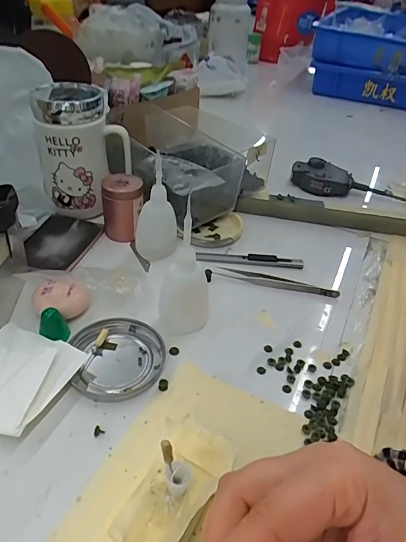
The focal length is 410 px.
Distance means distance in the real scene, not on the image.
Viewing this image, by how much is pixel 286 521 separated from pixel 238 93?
96.7cm

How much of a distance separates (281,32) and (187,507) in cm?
133.1

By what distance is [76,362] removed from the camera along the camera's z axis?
32.0 centimetres

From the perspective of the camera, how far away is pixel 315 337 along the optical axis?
14.94 inches

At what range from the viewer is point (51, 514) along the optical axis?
0.811 feet

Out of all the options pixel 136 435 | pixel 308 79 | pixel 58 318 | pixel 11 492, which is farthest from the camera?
pixel 308 79

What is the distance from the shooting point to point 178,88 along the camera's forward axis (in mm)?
670

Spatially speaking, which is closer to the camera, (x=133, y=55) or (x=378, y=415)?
(x=378, y=415)

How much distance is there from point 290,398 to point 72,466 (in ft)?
0.543

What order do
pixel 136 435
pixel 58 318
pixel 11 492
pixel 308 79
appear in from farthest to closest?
pixel 308 79
pixel 58 318
pixel 136 435
pixel 11 492

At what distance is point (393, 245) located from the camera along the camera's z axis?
50.8 cm

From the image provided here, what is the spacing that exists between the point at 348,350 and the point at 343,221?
213 millimetres

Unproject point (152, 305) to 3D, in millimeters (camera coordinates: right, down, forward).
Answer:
(-46, 31, 378)

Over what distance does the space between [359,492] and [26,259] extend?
357mm

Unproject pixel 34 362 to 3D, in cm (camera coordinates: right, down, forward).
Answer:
(-12.7, 6.9, 31.0)

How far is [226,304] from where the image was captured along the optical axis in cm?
39.5

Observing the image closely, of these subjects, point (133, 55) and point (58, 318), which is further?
point (133, 55)

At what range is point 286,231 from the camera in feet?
1.751

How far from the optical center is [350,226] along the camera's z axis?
0.529m

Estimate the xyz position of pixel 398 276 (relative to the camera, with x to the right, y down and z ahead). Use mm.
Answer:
(214, 7, 452)

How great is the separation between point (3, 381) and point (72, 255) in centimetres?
16.3

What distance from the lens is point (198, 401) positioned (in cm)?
31.6

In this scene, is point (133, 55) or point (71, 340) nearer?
point (71, 340)
